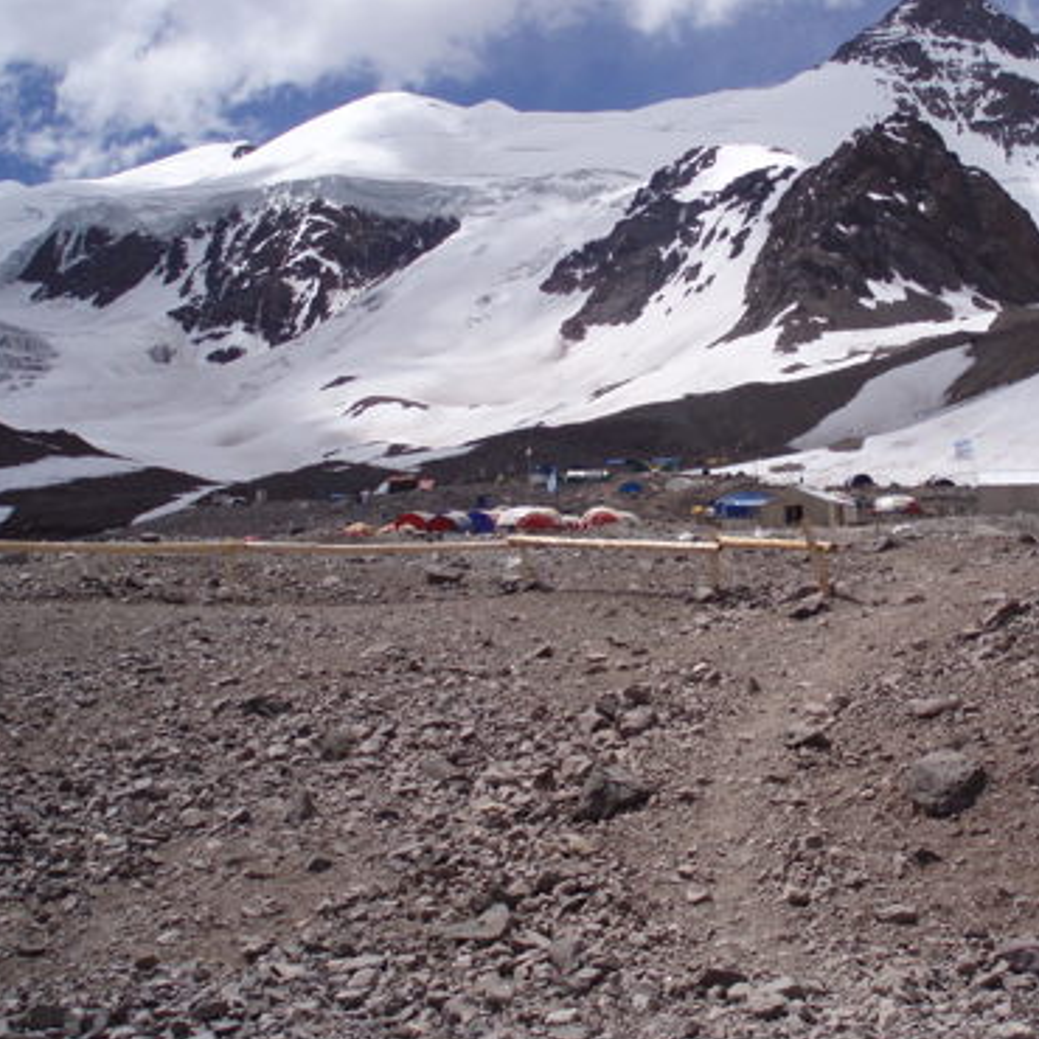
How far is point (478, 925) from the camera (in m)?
6.773
